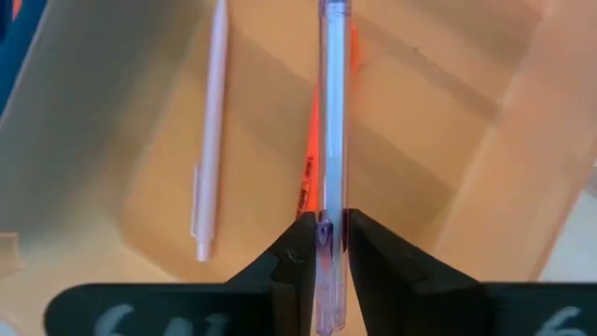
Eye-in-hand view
in gripper frame, up/down to the pale pink pen at x=209, y=139?
Up 0.015 m

Whether the pale pink pen at x=209, y=139 is to the gripper's right.
Nope

how far forward must the claw go to be level with the pale pink pen at x=209, y=139
0.062 m

